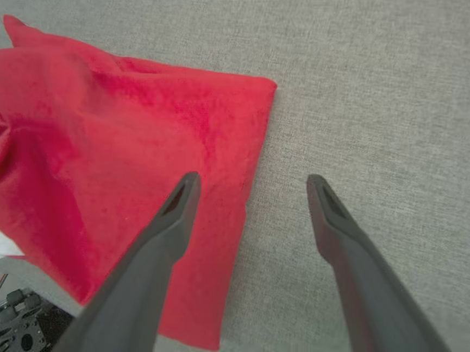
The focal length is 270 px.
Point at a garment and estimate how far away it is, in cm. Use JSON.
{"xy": [82, 133], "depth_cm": 14.3}
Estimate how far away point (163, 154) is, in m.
0.148
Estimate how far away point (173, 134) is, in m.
0.155
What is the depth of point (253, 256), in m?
0.156
